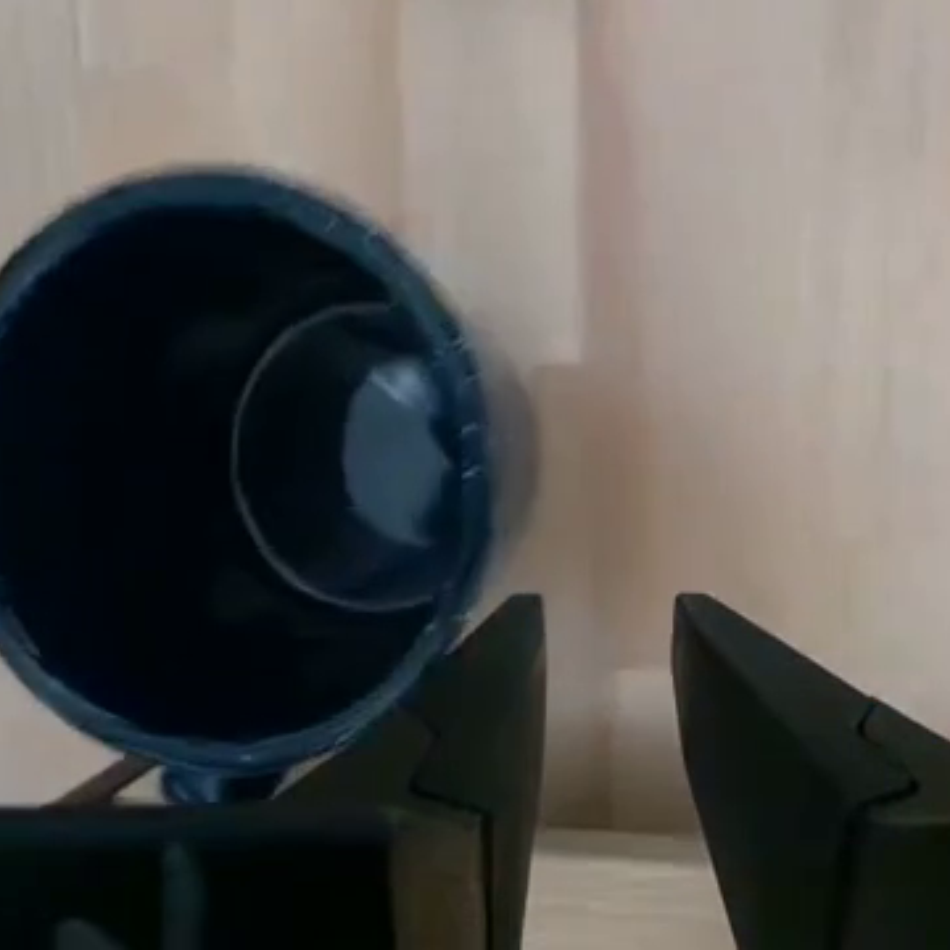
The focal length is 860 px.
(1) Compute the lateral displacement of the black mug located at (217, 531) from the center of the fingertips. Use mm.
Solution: Left: 91 millimeters.
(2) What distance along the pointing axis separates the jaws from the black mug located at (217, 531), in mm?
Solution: 98 millimeters.
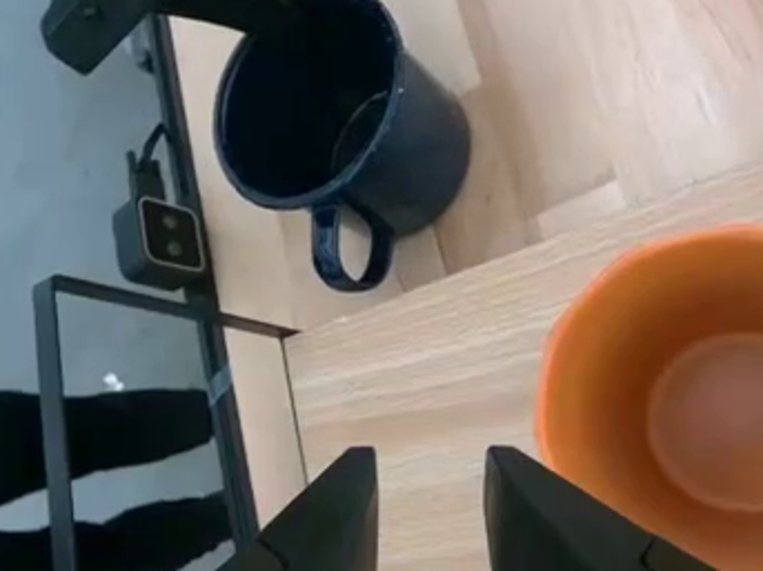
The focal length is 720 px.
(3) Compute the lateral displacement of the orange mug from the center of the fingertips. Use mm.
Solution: Right: 113 millimeters.
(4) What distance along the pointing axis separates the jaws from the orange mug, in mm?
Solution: 121 millimeters.
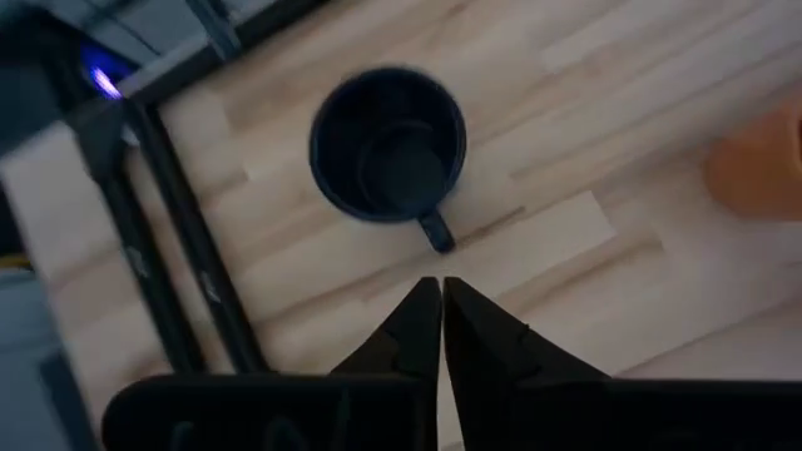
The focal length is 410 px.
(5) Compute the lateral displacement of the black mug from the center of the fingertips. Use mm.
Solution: Left: 23 millimeters.
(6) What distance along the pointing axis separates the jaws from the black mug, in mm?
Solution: 254 millimeters.
